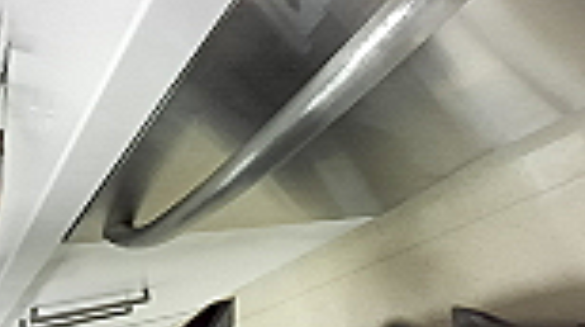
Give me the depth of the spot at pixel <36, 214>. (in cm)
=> 29.3
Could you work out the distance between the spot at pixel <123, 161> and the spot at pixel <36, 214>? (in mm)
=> 100
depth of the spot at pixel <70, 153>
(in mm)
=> 237
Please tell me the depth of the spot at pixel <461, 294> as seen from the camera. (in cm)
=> 81.9
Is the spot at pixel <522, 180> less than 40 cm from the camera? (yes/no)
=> No.
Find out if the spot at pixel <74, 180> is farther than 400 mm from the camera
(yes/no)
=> No.
